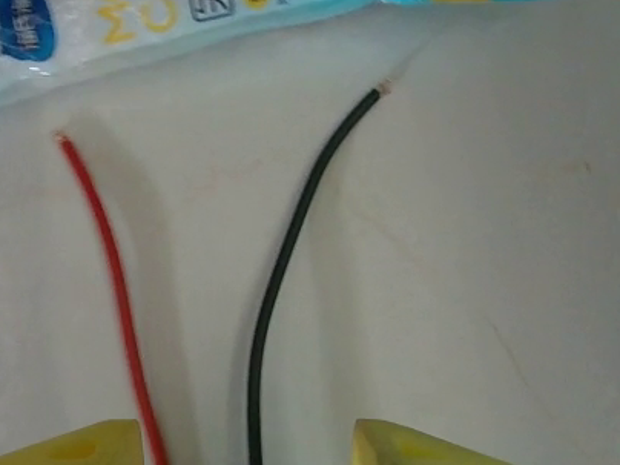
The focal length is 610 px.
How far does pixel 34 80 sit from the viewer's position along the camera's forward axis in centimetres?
14.4

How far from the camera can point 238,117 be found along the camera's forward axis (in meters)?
0.151

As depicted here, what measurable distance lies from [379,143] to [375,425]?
0.264 ft

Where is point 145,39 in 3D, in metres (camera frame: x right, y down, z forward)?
(-0.040, -0.047, 0.143)

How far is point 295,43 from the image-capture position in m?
0.155

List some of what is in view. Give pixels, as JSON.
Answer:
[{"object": "red cable", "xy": [112, 266]}]

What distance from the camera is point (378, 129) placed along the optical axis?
0.499ft

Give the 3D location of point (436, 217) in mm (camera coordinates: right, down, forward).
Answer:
(30, -4, 148)

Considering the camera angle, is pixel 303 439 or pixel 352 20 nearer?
pixel 303 439

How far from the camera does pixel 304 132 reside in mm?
151

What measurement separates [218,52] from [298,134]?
0.099 ft

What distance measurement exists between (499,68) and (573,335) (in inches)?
2.63

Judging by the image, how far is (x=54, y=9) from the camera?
14.3cm

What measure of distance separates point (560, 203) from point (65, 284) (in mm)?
120

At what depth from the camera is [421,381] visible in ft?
0.461

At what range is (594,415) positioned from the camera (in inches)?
5.56
